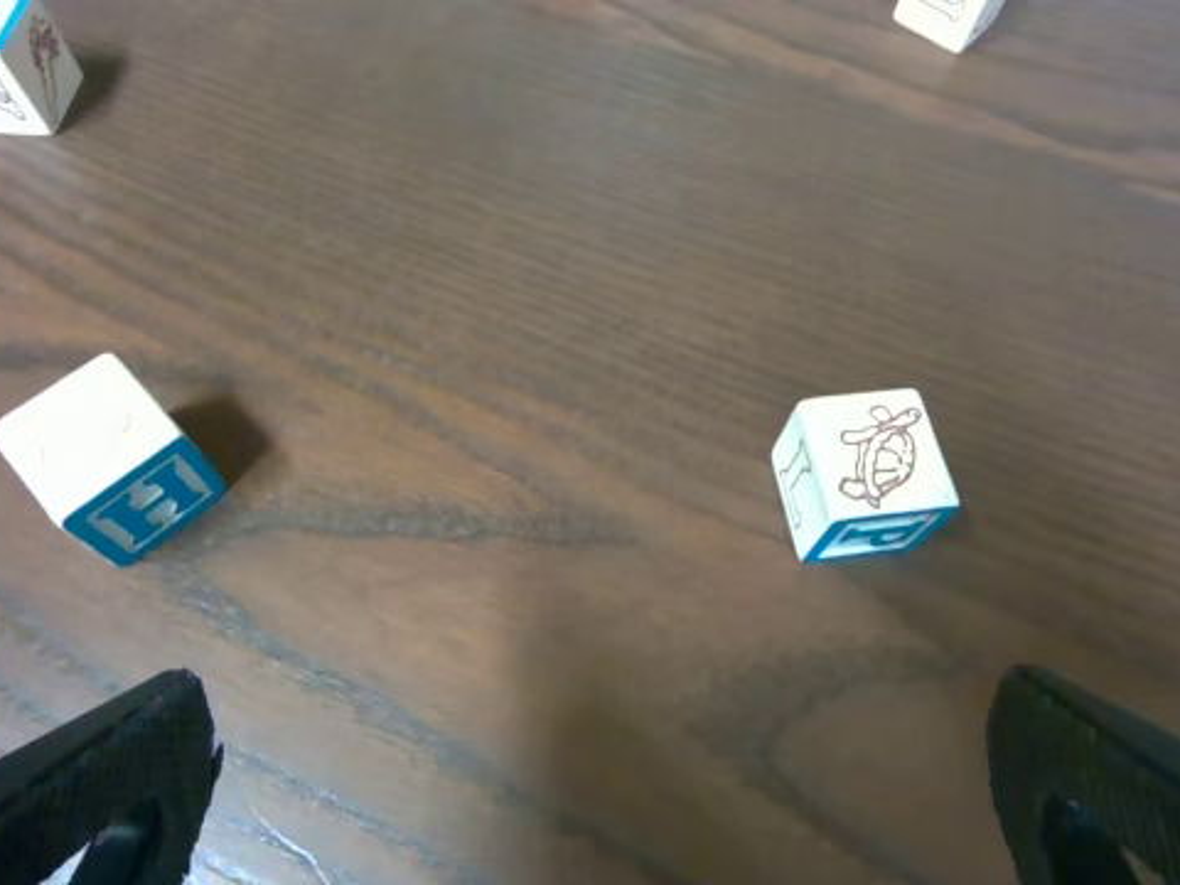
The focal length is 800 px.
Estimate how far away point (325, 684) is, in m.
0.18
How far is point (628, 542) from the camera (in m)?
0.20
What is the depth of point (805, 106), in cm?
27.0
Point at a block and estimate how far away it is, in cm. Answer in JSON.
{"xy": [121, 480], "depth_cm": 16.7}
